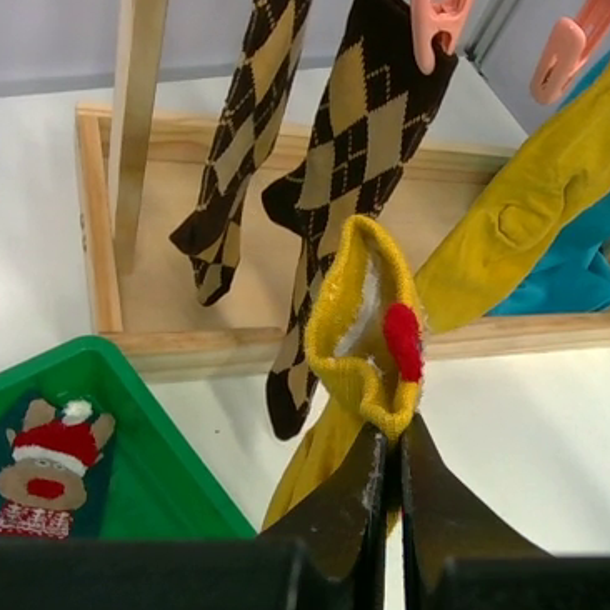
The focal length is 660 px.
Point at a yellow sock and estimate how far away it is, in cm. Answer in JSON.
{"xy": [567, 167], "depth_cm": 36.7}
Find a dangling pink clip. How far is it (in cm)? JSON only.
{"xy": [572, 44], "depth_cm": 27.8}
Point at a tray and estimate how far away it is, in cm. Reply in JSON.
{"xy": [145, 309], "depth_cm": 51.5}
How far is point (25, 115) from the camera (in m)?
0.570
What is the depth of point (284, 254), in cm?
59.8
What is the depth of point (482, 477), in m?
0.566
